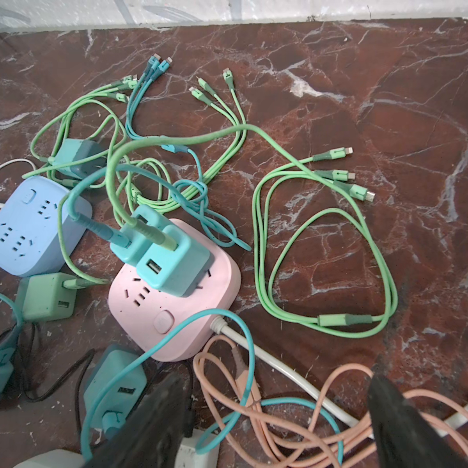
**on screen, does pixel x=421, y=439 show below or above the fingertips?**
Below

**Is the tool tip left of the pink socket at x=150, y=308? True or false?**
False

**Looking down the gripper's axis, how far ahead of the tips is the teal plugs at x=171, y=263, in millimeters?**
92 millimeters

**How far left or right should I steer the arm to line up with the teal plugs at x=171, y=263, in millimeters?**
67 millimeters to the left

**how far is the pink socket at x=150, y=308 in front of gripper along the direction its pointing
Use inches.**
4.4 inches

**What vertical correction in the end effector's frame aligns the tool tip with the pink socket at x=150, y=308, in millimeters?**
65 millimeters down

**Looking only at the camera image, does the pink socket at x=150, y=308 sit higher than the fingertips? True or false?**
True

